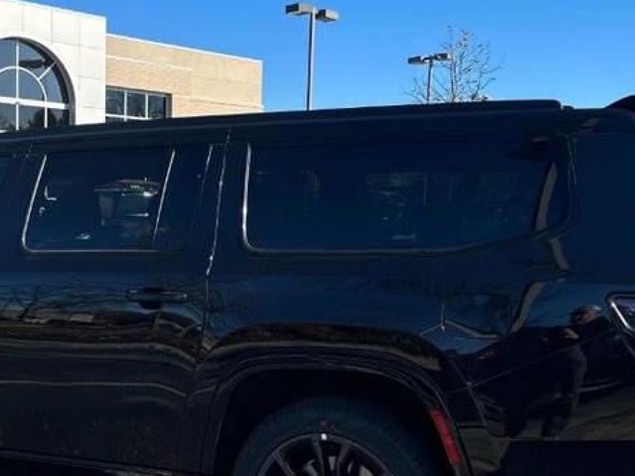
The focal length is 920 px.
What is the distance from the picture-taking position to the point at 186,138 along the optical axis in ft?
12.8

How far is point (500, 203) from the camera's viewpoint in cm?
347

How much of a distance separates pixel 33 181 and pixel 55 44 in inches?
1224

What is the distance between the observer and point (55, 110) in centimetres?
3416

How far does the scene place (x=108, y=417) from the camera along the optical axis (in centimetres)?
374

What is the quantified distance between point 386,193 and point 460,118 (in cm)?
40

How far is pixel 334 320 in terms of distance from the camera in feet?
11.3

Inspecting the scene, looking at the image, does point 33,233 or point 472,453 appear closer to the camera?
point 472,453

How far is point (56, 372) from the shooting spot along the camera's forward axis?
3798 millimetres

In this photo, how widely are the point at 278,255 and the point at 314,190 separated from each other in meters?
0.30

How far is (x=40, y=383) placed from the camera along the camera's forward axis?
3.83 m

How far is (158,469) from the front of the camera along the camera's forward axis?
3723 mm

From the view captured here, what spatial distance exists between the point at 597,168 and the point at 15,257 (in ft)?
7.86

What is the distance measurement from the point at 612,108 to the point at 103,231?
2.08m

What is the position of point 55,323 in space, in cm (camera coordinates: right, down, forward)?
(-110, 36, 379)

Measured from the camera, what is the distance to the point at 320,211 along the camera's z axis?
3.67m

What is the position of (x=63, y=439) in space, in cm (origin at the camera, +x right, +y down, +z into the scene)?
(-108, 86, 383)

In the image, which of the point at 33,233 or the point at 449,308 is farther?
the point at 33,233

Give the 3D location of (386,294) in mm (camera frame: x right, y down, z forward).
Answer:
(246, 206, 3410)

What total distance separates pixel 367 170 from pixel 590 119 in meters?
0.82
